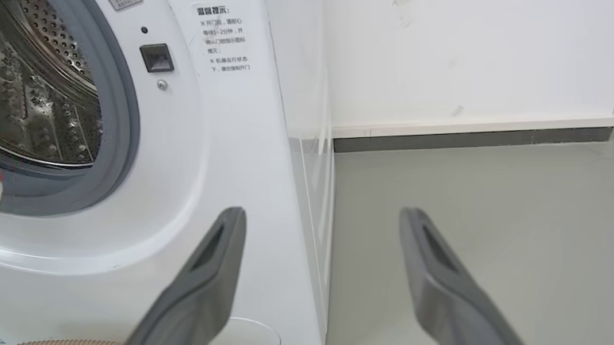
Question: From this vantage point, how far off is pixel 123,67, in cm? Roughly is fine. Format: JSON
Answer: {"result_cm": 33}

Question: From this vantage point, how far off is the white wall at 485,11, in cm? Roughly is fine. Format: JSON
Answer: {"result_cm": 80}

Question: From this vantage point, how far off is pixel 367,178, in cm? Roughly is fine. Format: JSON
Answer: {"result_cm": 95}

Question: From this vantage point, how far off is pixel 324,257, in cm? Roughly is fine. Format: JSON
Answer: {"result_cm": 59}

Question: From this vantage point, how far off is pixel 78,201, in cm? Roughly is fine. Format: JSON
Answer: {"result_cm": 43}

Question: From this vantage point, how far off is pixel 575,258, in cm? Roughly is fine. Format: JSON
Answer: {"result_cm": 67}

